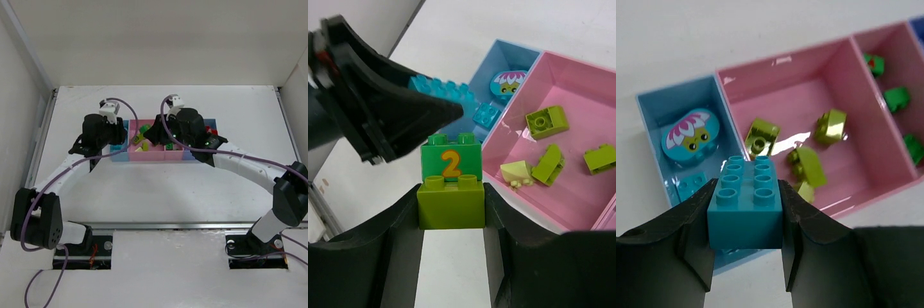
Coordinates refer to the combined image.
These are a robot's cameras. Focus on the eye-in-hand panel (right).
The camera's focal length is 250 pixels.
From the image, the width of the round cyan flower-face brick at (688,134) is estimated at 0.042 m.
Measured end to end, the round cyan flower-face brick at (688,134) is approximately 0.062 m.
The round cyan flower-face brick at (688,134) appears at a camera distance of 0.253 m.
